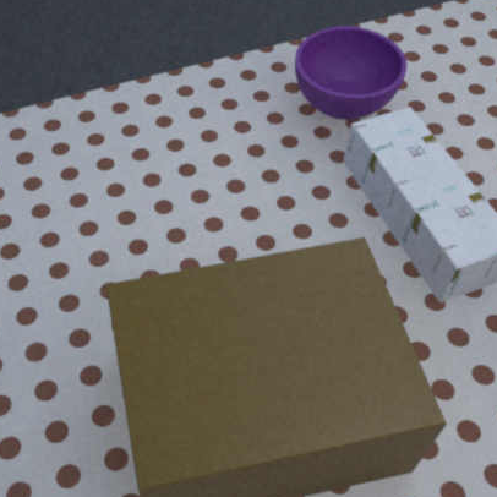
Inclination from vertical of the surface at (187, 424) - 90 degrees
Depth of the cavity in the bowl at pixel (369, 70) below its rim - 4.3 cm
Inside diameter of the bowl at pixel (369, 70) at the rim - 8.9 cm
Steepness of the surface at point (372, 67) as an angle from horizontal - 58 degrees
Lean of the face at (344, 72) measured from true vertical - 44 degrees
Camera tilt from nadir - 37 degrees
